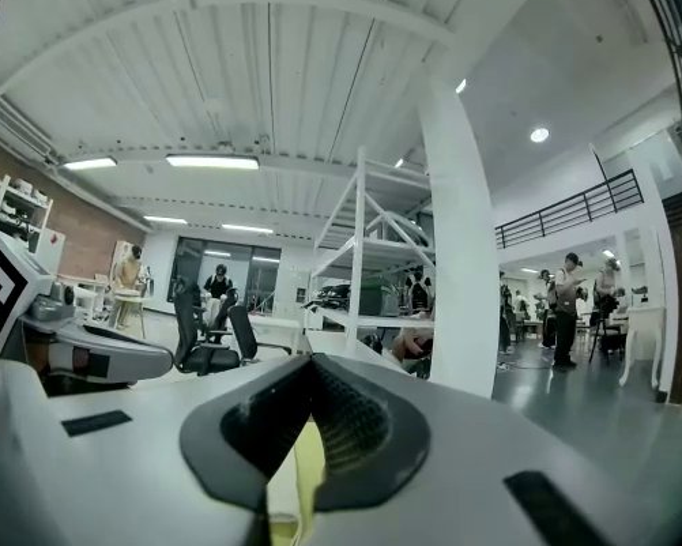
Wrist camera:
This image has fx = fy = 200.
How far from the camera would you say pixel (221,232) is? 4.890 m
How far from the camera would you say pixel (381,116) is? 1.744 m
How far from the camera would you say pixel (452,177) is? 0.986 m
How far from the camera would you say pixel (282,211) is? 4.289 m
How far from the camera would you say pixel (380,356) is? 1.853 m
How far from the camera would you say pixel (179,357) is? 1.370 m
